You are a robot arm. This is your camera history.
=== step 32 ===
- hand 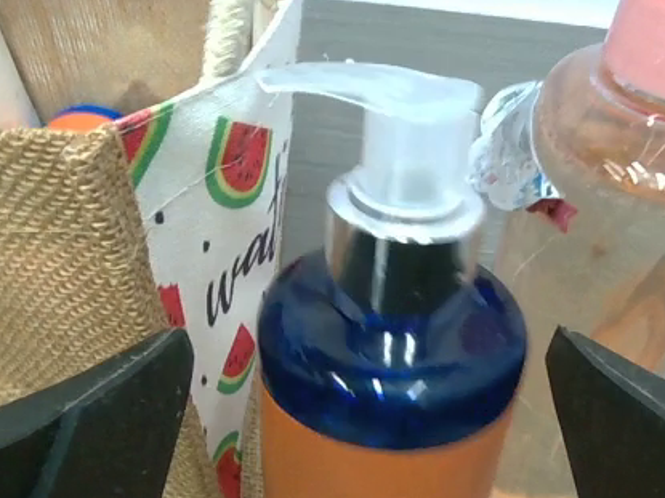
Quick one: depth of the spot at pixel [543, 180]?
Somewhere near 13.4 cm.
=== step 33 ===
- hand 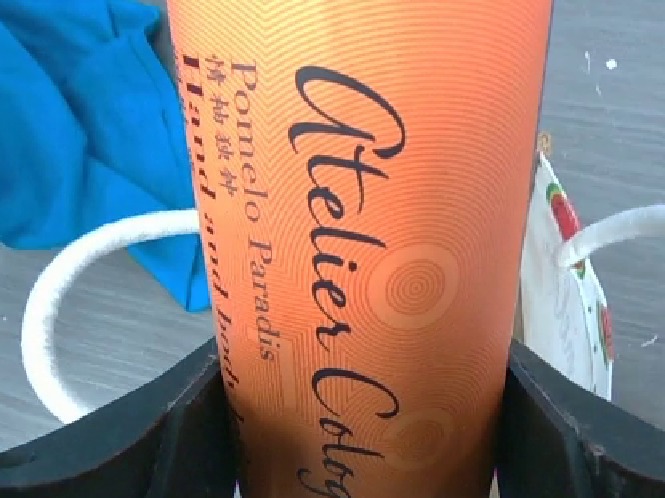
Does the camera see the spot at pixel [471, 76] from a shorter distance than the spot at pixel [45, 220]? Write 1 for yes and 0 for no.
1
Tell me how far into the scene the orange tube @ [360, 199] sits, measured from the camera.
8.3 cm, roughly.
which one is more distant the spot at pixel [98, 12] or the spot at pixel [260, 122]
I think the spot at pixel [98, 12].
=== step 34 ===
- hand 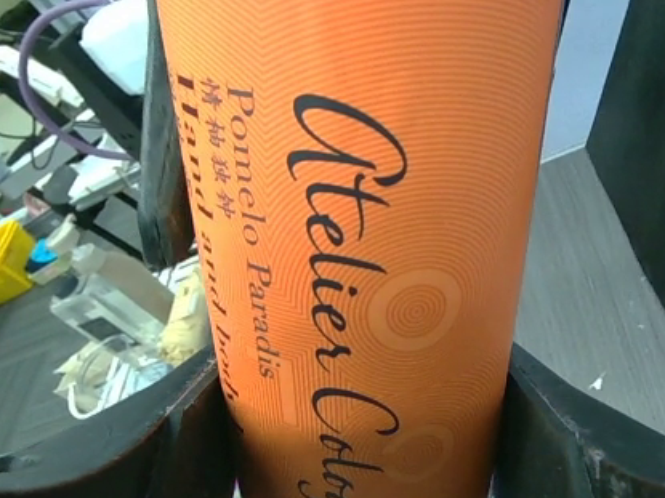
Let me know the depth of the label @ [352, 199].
Close to 8.2 cm.
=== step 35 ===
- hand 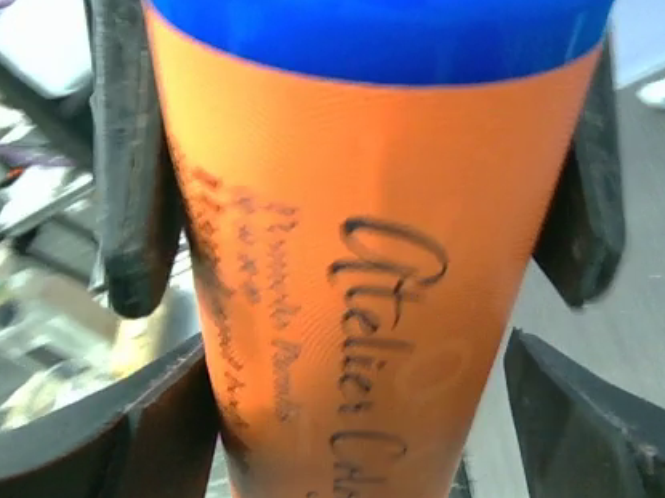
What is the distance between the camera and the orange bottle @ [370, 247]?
7.5 cm, roughly.
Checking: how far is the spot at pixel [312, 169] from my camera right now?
That's 6.9 cm.
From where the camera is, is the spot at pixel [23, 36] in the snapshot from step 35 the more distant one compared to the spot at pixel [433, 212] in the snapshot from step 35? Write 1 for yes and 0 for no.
1
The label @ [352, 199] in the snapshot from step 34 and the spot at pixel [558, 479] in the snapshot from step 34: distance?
Estimated: 4.5 cm.
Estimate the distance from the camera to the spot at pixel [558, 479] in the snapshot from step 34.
Roughly 7.9 cm from the viewpoint.
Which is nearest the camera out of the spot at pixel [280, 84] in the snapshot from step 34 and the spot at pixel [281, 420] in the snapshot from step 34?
Closer: the spot at pixel [280, 84] in the snapshot from step 34
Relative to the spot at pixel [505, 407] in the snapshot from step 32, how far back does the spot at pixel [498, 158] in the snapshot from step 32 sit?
Depth difference is 3.3 cm.
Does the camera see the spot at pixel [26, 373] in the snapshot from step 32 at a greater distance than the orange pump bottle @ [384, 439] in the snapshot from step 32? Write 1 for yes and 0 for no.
1
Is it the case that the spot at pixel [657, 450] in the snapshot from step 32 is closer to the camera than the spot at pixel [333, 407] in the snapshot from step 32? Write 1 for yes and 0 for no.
1
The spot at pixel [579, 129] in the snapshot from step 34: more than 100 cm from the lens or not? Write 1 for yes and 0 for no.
0
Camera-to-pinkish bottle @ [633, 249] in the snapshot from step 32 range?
Approximately 13.0 cm.
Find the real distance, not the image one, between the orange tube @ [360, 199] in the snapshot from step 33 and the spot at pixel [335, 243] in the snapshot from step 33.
Best guess: 0.7 cm.
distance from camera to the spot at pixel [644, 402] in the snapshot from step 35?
It's roughly 9.5 cm from the lens.
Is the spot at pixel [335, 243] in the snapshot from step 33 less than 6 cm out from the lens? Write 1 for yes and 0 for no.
0
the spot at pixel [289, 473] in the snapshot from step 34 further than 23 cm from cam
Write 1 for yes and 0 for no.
0
